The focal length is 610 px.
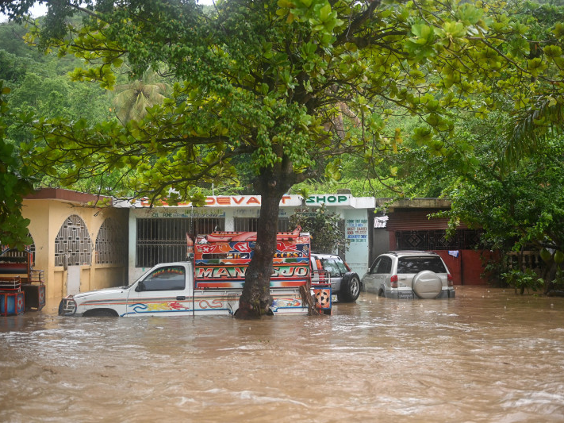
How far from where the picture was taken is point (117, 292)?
1185 centimetres

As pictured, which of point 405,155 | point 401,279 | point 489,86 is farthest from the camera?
point 401,279

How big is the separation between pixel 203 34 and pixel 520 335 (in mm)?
7004

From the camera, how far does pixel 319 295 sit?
12264mm

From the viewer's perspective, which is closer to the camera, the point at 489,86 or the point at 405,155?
the point at 489,86

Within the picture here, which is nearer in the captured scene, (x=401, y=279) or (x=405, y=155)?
(x=405, y=155)

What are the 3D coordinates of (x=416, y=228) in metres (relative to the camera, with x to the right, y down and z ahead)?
(4.98, 0.62, 22.46)

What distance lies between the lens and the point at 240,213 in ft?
73.0

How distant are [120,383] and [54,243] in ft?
41.6

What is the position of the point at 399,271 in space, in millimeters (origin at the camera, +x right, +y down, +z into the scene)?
(3268, 1656, 16915)

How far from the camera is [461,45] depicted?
24.8 feet

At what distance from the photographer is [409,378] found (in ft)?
22.3

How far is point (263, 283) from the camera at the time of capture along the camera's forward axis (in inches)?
457

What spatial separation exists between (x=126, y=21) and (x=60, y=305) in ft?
19.8

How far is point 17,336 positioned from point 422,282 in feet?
33.6

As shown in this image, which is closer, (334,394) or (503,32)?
(334,394)

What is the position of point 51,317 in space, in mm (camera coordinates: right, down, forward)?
(-4809, 2214, 12674)

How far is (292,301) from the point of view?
11.9 metres

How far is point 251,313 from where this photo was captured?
11462mm

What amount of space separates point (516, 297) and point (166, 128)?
11.7m

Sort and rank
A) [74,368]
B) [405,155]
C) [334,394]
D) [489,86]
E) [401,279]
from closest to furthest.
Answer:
1. [334,394]
2. [74,368]
3. [489,86]
4. [405,155]
5. [401,279]

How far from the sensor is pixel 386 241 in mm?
25944

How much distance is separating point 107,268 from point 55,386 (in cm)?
1633
